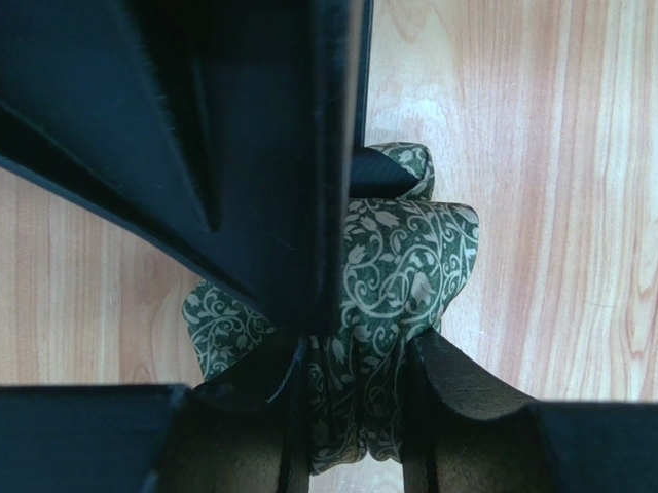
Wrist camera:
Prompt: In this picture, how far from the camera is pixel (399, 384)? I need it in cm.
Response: 10.5 cm

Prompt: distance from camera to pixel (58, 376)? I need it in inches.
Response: 6.7 in

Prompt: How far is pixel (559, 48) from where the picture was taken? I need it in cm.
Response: 15.4 cm

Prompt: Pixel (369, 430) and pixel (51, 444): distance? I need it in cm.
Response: 8.7 cm

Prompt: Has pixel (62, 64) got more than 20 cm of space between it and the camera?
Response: no

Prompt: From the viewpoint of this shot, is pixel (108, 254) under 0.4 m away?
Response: yes

